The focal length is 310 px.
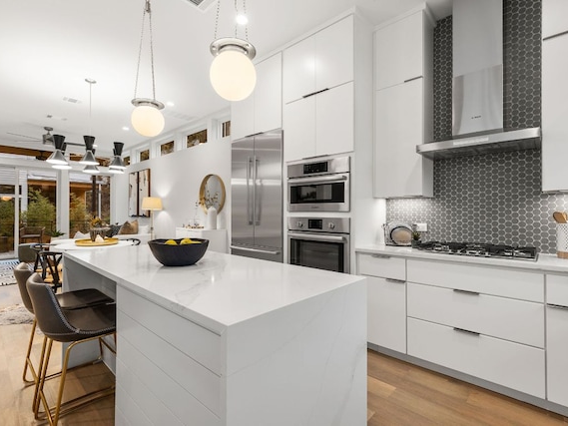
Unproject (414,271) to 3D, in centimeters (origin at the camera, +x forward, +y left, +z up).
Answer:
(244, -103, -47)

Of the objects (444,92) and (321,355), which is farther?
(444,92)

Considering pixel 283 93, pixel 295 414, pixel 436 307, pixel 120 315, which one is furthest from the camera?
pixel 283 93

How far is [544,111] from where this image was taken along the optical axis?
7.02 feet

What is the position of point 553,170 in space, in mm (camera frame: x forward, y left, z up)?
(2099, -1827, 291)

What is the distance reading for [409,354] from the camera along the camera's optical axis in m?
2.49

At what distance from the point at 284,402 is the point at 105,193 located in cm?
1014

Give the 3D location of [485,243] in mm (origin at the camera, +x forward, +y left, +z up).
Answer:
(2619, -1705, -262)

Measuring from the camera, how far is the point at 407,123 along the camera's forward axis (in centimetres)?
281

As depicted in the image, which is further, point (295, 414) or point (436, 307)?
point (436, 307)

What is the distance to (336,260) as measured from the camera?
9.46 feet

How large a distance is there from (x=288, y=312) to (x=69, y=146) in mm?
9259

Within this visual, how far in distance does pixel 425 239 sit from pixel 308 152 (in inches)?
56.1

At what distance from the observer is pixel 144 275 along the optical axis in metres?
1.45

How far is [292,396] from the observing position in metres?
1.05

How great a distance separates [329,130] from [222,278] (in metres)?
2.00

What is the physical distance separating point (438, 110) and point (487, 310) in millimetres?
1833

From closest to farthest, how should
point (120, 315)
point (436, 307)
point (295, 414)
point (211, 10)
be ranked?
point (295, 414)
point (120, 315)
point (436, 307)
point (211, 10)

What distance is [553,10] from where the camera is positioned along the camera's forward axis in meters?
2.10

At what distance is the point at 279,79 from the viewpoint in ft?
11.2

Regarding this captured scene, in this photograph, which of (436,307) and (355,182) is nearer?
(436,307)

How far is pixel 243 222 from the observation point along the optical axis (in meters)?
3.82

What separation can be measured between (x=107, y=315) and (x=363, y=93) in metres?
2.70
